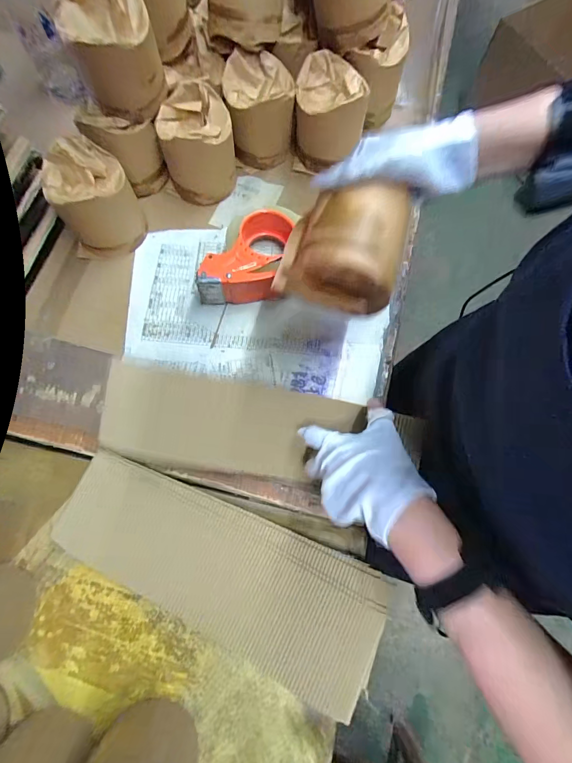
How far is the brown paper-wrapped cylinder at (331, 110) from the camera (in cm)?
53.7
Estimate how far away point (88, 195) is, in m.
0.436
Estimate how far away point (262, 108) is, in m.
0.492
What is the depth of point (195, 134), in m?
0.472
